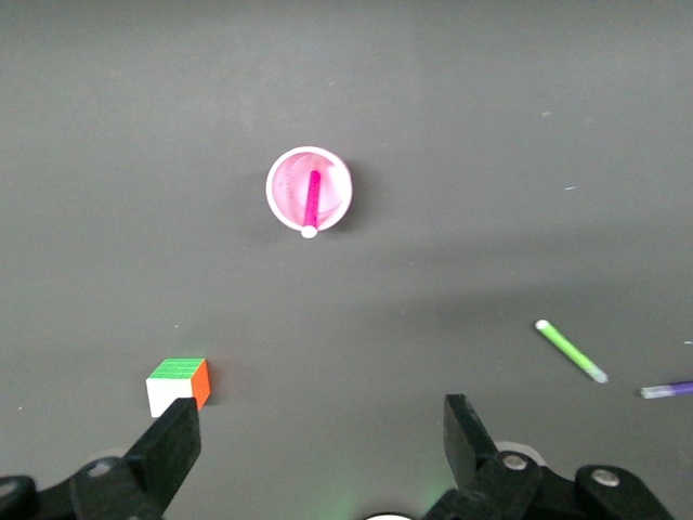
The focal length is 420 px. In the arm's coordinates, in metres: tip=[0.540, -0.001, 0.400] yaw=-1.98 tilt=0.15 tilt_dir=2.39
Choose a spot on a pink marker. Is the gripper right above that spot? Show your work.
Pink marker: pixel (309, 230)
Going straight down, the gripper lands at: (357, 240)
Offset right in the picture ≈ -0.047 m
Offset up in the picture ≈ 0.032 m
Picture right, in the arm's axes = (cos(yaw), sin(yaw)) = (cos(-1.98), sin(-1.98)) = (-0.398, -0.917)
Picture up, in the arm's axes = (-sin(yaw), cos(yaw)) = (0.917, -0.398)
Move = offset right × picture right + offset up × picture up = -0.047 × (-0.398, -0.917) + 0.032 × (0.917, -0.398) = (0.048, 0.030) m
New position = tip + move = (0.540, -0.001) + (0.048, 0.030) = (0.588, 0.029) m
Distance to move = √(0.048² + 0.030²) = 0.057 m
Lined up (within 0.02 m)? 0.057 ≥ 0.02, so no
